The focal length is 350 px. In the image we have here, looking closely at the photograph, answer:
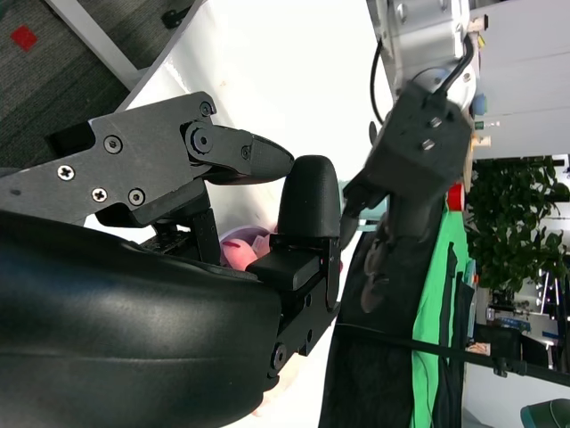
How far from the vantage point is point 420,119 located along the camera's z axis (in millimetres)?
231

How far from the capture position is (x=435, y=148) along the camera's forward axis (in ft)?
0.73

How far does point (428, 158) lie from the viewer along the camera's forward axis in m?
0.22

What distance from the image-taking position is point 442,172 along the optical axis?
221mm
